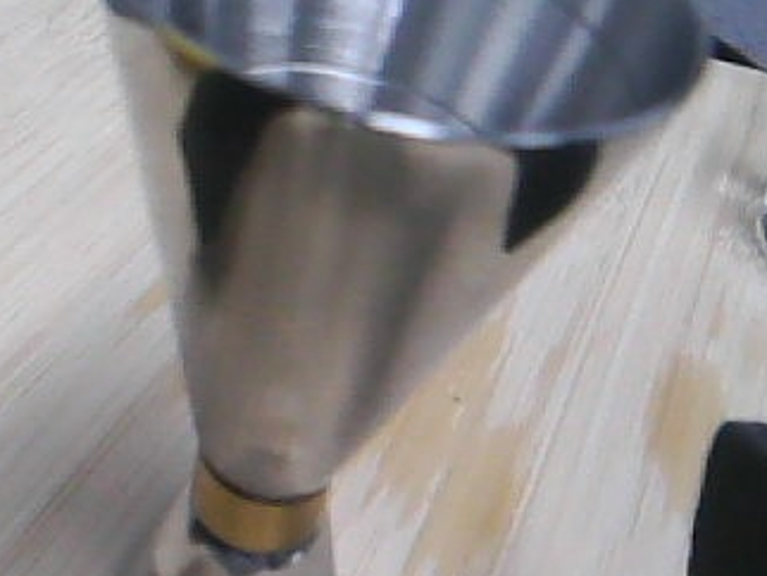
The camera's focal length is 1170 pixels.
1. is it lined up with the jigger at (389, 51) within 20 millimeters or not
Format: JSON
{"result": false}
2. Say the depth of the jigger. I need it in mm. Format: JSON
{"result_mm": 111}
